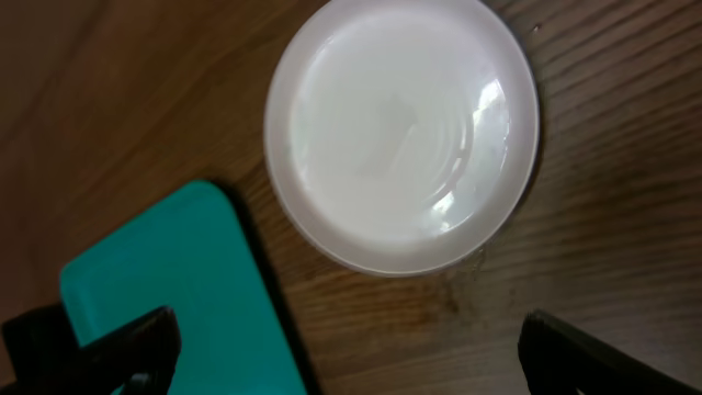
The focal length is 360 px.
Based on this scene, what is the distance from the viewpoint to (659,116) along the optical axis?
186 millimetres

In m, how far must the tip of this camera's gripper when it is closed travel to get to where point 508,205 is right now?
0.16

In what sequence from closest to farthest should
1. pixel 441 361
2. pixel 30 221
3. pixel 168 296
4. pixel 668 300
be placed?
pixel 668 300 < pixel 441 361 < pixel 168 296 < pixel 30 221

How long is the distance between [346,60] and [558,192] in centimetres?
16.8

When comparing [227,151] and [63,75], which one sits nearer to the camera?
[227,151]

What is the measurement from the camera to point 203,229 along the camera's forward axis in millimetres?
372

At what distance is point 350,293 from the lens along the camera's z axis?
0.978ft

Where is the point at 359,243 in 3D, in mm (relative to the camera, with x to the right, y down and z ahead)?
(9, 36, 270)

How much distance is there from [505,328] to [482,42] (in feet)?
0.62

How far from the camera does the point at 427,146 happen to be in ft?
0.81

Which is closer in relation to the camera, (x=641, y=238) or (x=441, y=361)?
(x=641, y=238)

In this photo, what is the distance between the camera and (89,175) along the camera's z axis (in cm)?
47.5

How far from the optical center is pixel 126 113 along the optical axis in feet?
1.36

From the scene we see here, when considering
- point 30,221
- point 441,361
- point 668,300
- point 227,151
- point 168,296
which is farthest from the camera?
point 30,221

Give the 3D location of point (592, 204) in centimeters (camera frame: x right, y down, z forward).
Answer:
(14.3, 0.5, 20.6)

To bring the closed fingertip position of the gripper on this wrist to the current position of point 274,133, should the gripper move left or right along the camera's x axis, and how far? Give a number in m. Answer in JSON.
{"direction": "left", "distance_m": 0.056}

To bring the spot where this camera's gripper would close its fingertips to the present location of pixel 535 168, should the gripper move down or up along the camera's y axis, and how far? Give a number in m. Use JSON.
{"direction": "up", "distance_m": 0.052}

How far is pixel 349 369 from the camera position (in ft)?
1.02

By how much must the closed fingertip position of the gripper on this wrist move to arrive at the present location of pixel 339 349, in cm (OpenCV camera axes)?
(-0.7, 10.0, 21.8)

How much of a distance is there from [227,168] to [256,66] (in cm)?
10.1

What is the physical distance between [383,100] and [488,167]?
87 mm

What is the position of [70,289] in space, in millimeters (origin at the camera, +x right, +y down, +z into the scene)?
(-417, 140, 530)

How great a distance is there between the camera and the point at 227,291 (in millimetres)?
369

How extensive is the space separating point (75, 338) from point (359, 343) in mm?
498

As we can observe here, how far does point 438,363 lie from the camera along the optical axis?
269 mm

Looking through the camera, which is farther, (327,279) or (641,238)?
(327,279)

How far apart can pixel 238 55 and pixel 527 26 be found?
0.765 ft
